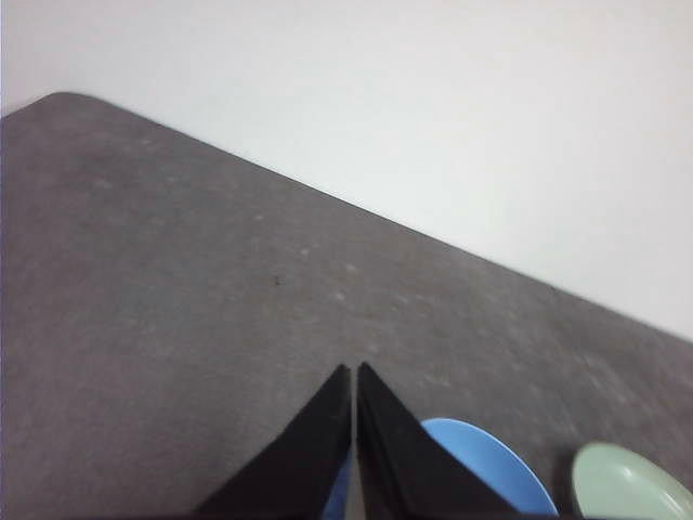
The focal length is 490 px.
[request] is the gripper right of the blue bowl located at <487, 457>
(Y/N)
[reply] N
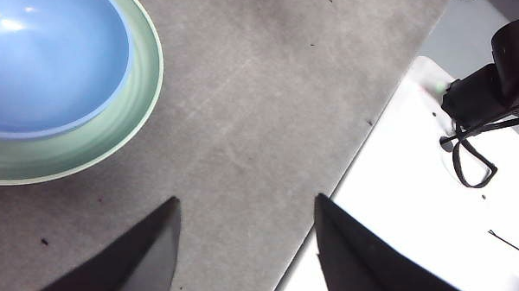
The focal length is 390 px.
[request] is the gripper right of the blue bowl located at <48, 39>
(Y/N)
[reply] Y
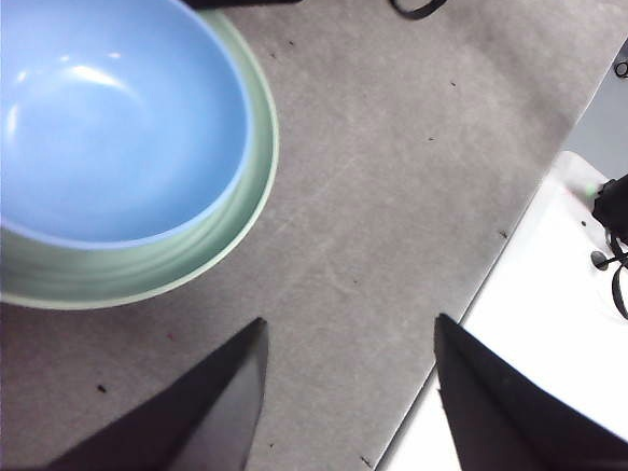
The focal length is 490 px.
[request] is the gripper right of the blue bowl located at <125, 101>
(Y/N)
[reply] Y
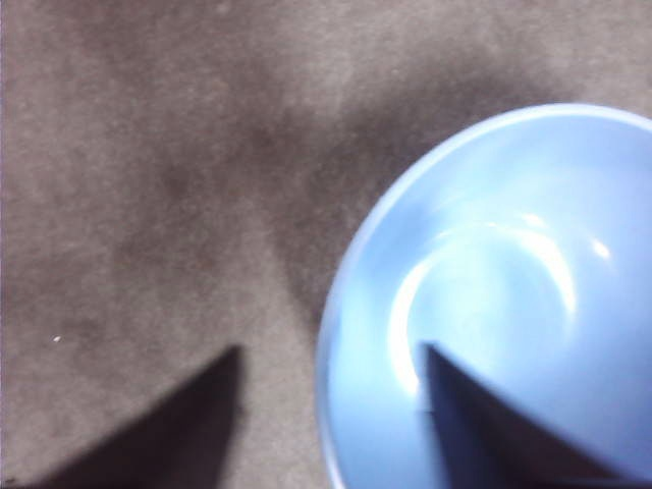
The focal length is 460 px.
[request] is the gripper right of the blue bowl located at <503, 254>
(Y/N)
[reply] N
